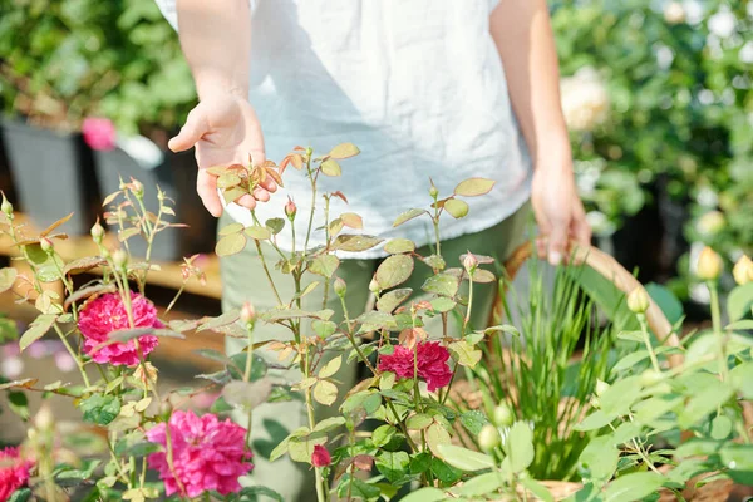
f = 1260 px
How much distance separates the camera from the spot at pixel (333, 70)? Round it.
1.4 m
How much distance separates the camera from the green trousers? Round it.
1.5 m
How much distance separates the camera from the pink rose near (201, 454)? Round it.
1.1 m
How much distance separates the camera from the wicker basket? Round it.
1.5 m
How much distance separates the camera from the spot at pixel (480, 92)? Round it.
1.5 m
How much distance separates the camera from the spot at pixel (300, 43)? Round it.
1.4 m
